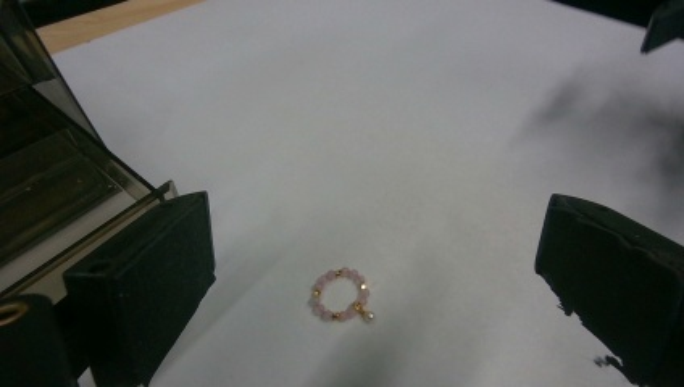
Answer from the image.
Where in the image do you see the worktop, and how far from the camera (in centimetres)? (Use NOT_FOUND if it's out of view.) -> (387,121), 25.1 cm
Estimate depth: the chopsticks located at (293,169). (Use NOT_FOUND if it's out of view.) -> NOT_FOUND
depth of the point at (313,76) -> Roughly 28.1 cm
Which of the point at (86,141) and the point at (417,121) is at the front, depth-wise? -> The point at (86,141)
